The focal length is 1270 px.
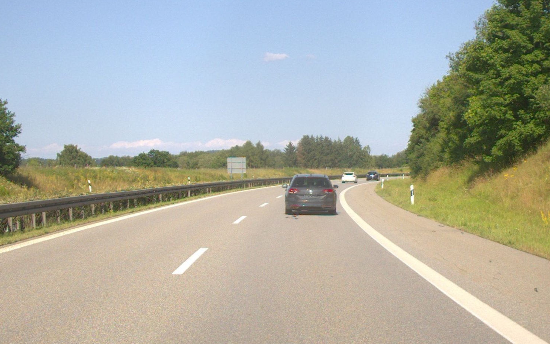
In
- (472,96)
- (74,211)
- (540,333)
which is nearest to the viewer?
(540,333)

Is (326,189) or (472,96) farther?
(472,96)

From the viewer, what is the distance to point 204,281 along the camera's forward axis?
1707 centimetres

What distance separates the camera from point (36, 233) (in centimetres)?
2816

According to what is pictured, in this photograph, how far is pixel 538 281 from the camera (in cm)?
1742

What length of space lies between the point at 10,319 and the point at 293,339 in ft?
10.6

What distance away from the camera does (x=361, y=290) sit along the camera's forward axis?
16.0 meters

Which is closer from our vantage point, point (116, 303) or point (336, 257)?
point (116, 303)

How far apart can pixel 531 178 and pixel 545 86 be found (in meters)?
9.88

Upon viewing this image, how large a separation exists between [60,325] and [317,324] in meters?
2.51

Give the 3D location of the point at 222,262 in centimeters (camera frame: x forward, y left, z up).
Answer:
(2043, 85, -145)

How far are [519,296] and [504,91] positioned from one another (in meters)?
50.6

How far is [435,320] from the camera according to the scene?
12861 mm

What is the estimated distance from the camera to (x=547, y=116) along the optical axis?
6387 cm

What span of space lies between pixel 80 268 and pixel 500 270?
20.9ft

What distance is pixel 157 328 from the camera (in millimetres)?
12101

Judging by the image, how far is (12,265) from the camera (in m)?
19.6

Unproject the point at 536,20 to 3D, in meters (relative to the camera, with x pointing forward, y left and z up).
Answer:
(62.89, -13.01, 7.46)

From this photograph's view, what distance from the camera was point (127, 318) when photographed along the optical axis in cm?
1295

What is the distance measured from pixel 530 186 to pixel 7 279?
37884mm

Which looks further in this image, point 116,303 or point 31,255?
point 31,255

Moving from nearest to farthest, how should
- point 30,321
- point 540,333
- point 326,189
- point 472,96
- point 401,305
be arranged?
point 540,333 < point 30,321 < point 401,305 < point 326,189 < point 472,96

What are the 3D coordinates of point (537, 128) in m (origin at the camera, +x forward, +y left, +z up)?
(62.09, -12.88, 2.12)
